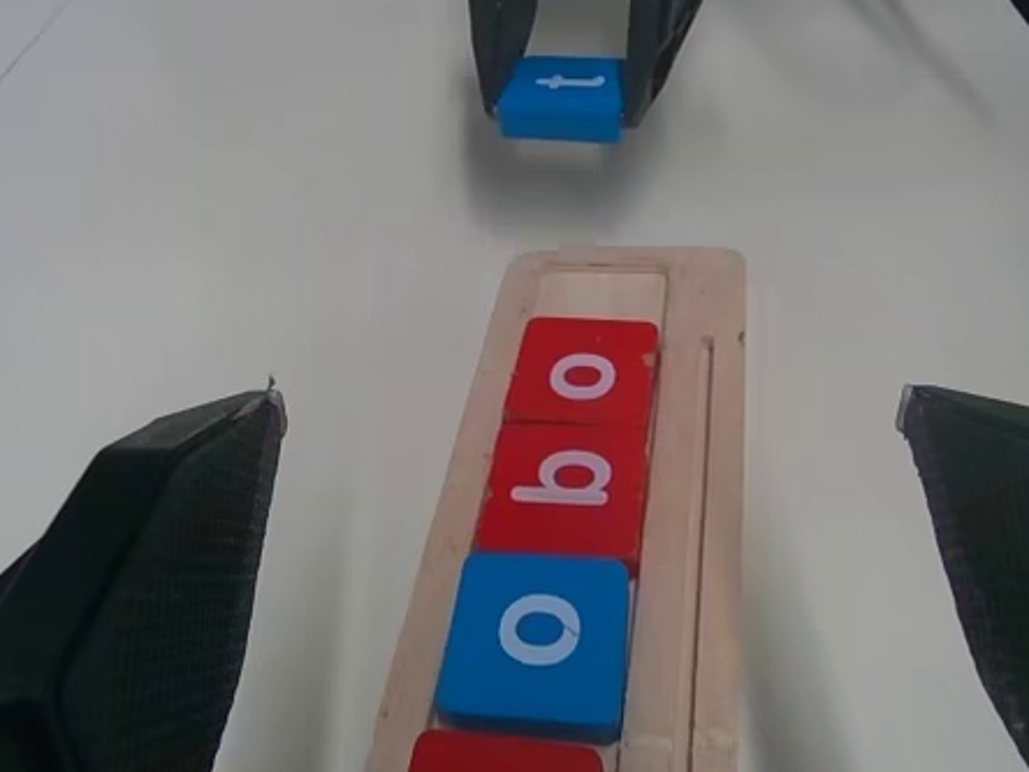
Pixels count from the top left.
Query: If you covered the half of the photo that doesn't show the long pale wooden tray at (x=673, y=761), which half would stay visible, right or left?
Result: right
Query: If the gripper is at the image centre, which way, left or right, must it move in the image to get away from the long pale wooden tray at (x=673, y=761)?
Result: left
